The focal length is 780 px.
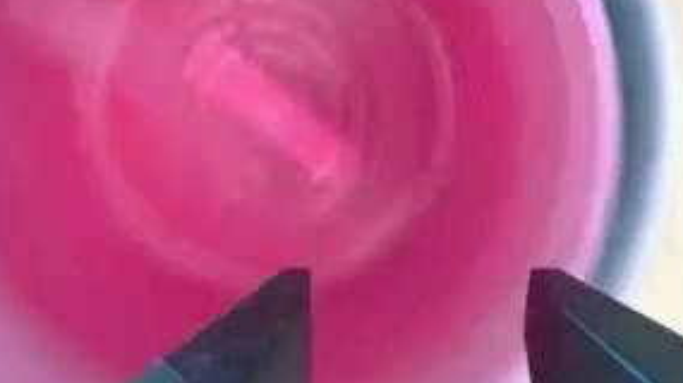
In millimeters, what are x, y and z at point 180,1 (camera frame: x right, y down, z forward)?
(-41, -49, 197)

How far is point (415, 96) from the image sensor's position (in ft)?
0.64

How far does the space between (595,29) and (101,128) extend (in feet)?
0.41

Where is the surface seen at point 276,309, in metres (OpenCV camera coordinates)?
(-0.007, 0.013, 0.088)

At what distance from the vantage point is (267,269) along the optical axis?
0.687ft

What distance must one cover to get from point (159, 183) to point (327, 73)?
53mm

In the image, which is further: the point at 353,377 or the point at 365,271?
the point at 365,271

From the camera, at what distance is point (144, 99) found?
0.664 feet

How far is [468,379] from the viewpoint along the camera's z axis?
16.4 centimetres

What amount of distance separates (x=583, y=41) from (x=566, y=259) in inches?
1.64

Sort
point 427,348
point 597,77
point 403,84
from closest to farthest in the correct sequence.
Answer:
1. point 597,77
2. point 427,348
3. point 403,84

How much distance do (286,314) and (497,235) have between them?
9.6cm

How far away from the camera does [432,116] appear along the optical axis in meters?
0.20

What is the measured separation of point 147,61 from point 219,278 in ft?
0.20

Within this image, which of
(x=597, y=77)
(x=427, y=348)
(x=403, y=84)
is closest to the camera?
(x=597, y=77)

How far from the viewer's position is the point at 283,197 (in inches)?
8.09

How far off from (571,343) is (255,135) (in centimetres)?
13.1

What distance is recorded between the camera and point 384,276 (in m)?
0.20

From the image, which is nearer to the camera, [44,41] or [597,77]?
[597,77]

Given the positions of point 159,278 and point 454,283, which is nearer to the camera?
point 454,283

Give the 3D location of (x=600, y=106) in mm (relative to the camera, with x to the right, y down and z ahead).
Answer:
(48, -16, 143)

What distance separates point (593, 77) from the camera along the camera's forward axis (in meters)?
0.14

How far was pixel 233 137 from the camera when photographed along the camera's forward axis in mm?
204
